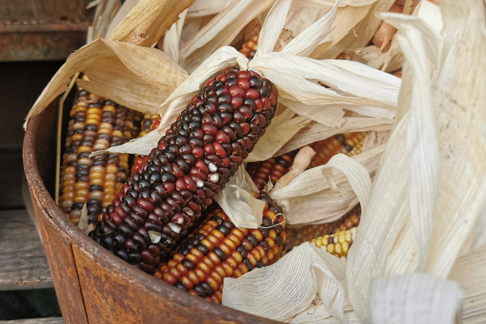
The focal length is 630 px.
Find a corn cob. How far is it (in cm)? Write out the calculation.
Pixel: (188, 168)
Edges: (118, 256), (261, 77)
Span in pixels = sqrt((261 - 118)**2 + (256 - 77)**2) = 229 px
Real span ~ 14.5 cm
Distance from the camera = focal length * real span / span in pixels = 630 * 14.5 / 229 = 39.9 cm
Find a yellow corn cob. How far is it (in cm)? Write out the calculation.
Pixel: (100, 167)
Edges: (76, 223), (106, 100)
Span in pixels = sqrt((106 - 76)**2 + (223 - 100)**2) = 127 px
Real span ~ 9.5 cm
Distance from the camera = focal length * real span / span in pixels = 630 * 9.5 / 127 = 47.1 cm
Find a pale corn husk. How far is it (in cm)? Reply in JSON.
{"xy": [127, 51], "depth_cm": 45.1}
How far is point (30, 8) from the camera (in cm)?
60.3
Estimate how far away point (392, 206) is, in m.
0.328
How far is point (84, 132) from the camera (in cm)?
47.8
